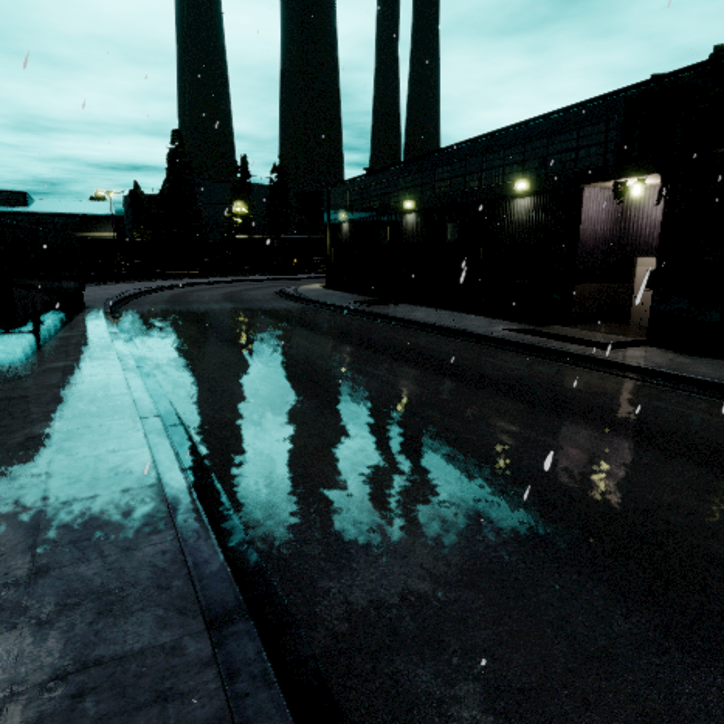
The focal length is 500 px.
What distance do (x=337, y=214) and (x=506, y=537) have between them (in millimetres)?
34866

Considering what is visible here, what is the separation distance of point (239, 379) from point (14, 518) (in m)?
7.25

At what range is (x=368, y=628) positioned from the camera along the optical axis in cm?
418

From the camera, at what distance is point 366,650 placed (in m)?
3.95

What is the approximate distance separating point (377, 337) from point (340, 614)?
14.8m

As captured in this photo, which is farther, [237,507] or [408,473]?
[408,473]

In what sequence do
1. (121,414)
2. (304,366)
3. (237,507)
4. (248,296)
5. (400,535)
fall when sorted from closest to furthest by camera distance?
1. (400,535)
2. (237,507)
3. (121,414)
4. (304,366)
5. (248,296)

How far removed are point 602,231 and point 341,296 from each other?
709 inches

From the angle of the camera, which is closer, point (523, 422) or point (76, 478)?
point (76, 478)

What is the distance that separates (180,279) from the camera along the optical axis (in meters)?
56.0

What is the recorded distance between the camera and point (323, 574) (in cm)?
489

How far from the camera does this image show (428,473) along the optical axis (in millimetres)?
7149

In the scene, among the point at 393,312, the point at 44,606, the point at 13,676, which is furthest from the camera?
the point at 393,312

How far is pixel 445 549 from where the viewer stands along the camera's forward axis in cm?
531

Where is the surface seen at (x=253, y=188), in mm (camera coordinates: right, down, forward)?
(-16667, -26580, 75985)

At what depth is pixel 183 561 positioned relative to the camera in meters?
4.63

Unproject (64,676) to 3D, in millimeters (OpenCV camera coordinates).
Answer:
(-2034, 2152, 3368)

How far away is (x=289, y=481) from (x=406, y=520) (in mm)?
1846

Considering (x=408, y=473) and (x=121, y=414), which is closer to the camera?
(x=408, y=473)

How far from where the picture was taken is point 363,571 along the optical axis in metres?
4.94

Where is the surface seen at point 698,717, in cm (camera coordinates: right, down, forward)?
(230, 243, 341)

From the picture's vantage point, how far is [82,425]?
8.28 meters

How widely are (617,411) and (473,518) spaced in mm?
5641
